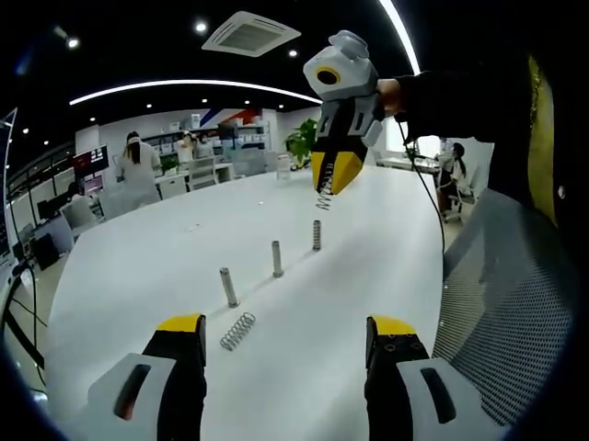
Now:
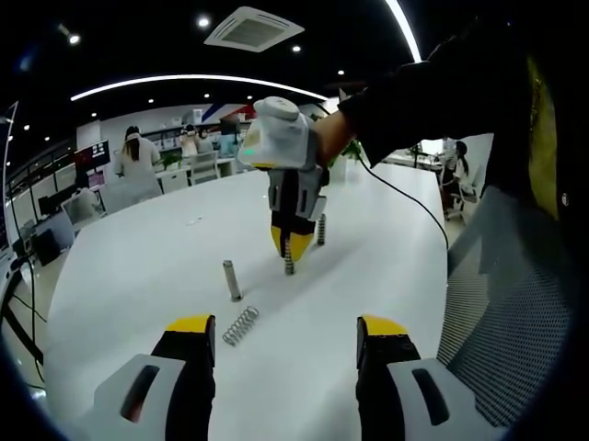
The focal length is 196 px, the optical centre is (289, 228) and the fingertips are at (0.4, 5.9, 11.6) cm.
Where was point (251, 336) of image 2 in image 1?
[248, 341]
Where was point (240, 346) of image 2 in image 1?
[237, 351]
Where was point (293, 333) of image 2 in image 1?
[289, 337]
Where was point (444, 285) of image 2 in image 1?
[441, 286]
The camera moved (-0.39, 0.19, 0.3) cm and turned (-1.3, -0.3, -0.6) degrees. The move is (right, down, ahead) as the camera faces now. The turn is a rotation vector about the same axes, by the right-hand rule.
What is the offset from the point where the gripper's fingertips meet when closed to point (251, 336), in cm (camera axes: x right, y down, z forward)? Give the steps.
In image 1: (248, 341)
Lens distortion: too large to triangulate
Depth by eye ≈ 18.6 cm
Right of the camera ≈ -4.1 cm
Down from the camera ≈ 11.7 cm
From the fingertips = (right, down, depth) − fingertips = (-4.1, 11.7, 18.6) − (0.4, 5.9, 11.6) = (-4.5, 5.8, 7.0) cm
Is that point where the fingertips would close? no
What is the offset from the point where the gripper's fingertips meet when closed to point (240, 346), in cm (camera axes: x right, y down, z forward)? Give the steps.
In image 1: (237, 351)
Lens distortion: too large to triangulate
Depth by eye ≈ 17.2 cm
Right of the camera ≈ -5.1 cm
Down from the camera ≈ 12.3 cm
From the fingertips = (right, down, depth) − fingertips = (-5.1, 12.3, 17.2) − (0.4, 5.9, 11.6) = (-5.5, 6.4, 5.6) cm
Is that point where the fingertips would close? no
